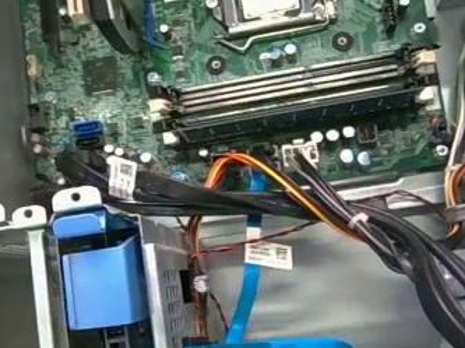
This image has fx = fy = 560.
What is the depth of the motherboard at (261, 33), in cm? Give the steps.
Real size ≈ 25.2 cm
Opposite edges: (24, 33), (434, 33)
Size in the image = 434 − 24 = 410 px
Depth = focal length × real size / size in the image = 560 × 25.2 / 410 = 34.4 cm
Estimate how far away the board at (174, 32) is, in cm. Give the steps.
Real size ≈ 25.2 cm
Opposite edges: (24, 32), (434, 32)
Size in the image = 434 − 24 = 410 px
Depth = focal length × real size / size in the image = 560 × 25.2 / 410 = 34.4 cm
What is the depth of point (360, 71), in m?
0.314
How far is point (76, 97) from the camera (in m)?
0.345
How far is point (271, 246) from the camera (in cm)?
28.1
